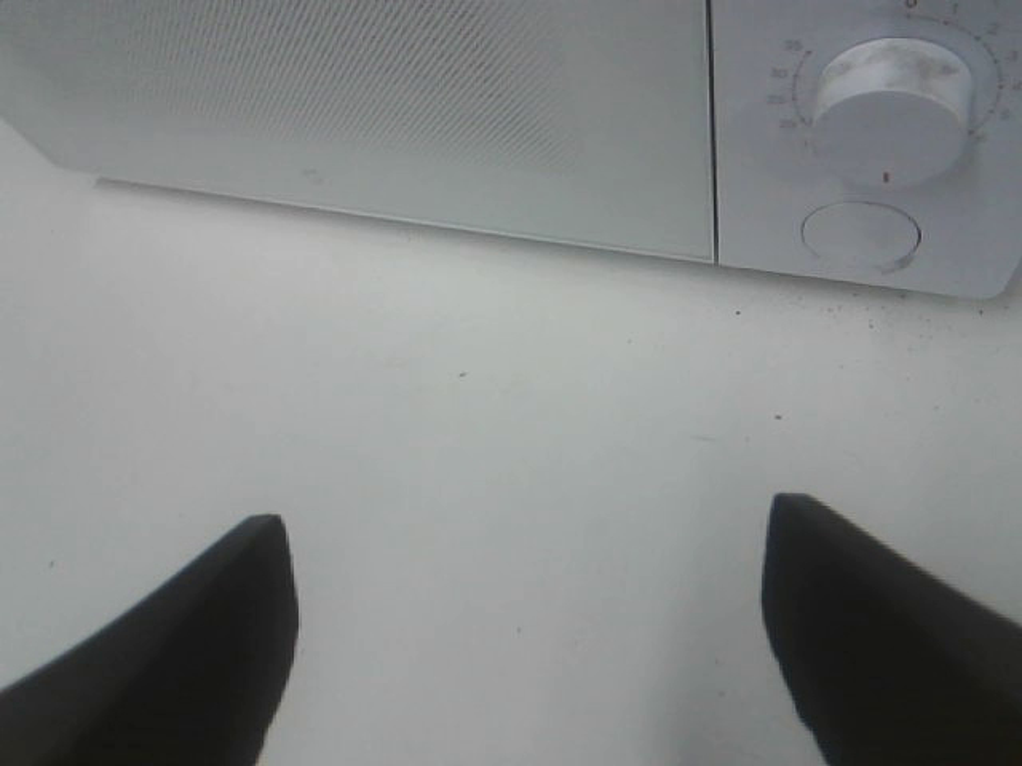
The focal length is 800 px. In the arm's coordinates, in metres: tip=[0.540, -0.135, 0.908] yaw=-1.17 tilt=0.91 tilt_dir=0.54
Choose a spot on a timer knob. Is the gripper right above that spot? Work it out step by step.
Timer knob: pixel (891, 115)
Where the gripper would land: (585, 702)
Error right in the image ≈ 0.086 m
Error up in the image ≈ 0.109 m
Image right, in the arm's axes = (cos(yaw), sin(yaw)) = (cos(-1.17), sin(-1.17)) = (0.390, -0.921)
Image up, in the arm's axes = (-sin(yaw), cos(yaw)) = (0.921, 0.390)
Move = error right × image right + error up × image up = 0.086 × (0.390, -0.921) + 0.109 × (0.921, 0.390) = (0.134, -0.037) m
New position = tip + move = (0.540, -0.135) + (0.134, -0.037) = (0.674, -0.172) m
Length of the move = √(0.134² + (-0.037)²) = 0.139 m
Lined up (within 0.02 m)? 0.139 ≥ 0.02, so no
